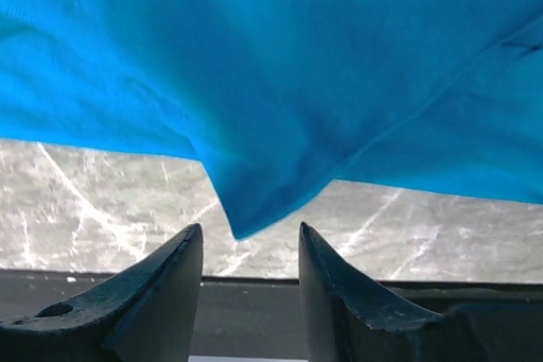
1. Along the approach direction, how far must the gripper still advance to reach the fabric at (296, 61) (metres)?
0.017 metres
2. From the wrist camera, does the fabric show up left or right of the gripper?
right
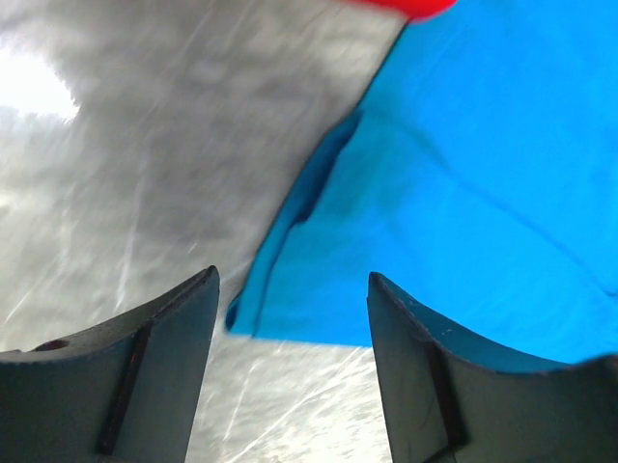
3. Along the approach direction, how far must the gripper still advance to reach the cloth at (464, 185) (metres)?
0.068 metres
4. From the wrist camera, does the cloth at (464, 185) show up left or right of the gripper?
right
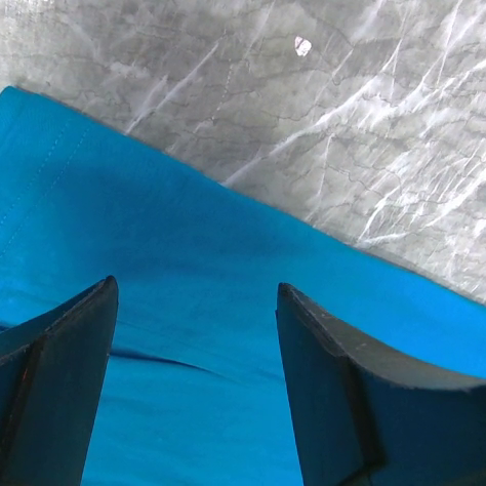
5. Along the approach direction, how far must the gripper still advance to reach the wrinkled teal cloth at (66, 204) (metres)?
0.030 metres
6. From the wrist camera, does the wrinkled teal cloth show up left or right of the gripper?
left
